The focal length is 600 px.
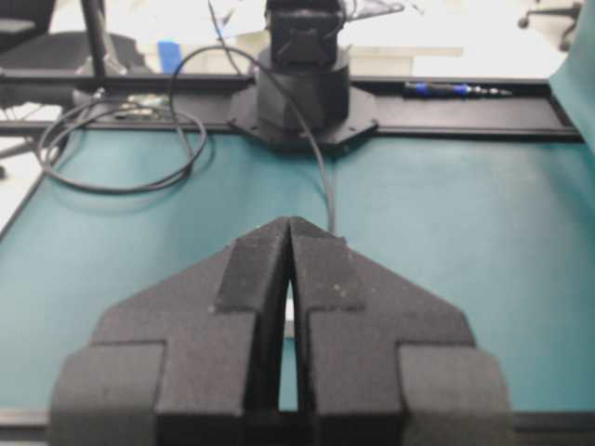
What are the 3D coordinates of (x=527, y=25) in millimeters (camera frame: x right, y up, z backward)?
(1270, 1118, -3279)

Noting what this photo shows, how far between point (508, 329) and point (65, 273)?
1.221ft

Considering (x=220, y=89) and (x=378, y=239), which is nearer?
(x=378, y=239)

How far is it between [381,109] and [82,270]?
434 mm

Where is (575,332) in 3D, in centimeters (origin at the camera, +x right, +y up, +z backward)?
(21.7, -7.8, -46.4)

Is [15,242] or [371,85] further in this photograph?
[371,85]

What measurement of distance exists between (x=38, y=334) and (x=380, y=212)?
33.3cm

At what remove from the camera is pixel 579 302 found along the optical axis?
0.49 meters

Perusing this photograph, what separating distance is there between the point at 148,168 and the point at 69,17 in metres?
1.99

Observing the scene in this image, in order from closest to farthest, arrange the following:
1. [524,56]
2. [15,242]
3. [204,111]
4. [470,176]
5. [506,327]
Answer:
[506,327], [15,242], [470,176], [204,111], [524,56]

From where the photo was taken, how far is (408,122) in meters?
0.75

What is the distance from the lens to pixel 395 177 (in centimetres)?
66.7

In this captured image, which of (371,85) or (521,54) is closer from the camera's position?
(371,85)

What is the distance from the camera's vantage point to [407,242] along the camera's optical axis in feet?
1.85

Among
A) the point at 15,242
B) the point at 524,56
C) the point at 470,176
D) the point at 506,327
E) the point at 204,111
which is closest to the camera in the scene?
the point at 506,327

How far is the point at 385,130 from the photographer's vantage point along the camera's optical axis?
0.73 metres

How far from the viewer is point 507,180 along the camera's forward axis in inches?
26.06

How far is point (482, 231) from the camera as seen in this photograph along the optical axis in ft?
1.90

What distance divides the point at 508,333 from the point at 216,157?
39.2 centimetres

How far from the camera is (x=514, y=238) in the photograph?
22.45 inches

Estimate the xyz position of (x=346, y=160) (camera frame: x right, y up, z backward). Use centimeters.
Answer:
(6.1, 8.2, -70.1)

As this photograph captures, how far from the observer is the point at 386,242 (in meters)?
0.56

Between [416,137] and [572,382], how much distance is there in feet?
1.28
